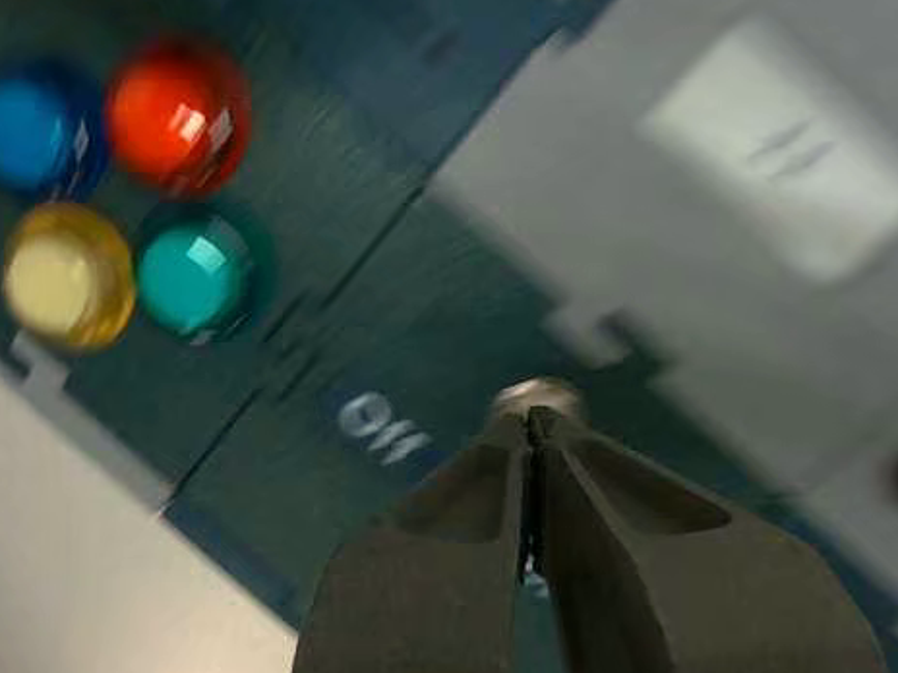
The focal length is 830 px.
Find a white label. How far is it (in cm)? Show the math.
Location: (759, 120)
Opposite edges: (694, 66), (886, 242)
Span in the image = √((886 − 694)² + (242 − 66)²) = 260 px
Actual span ≈ 4.8 cm
Depth = focal length × actual span / span in the image = 830 × 4.8 / 260 = 15.3 cm
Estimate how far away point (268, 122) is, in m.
0.168
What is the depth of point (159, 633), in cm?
31.5
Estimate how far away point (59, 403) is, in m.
0.196
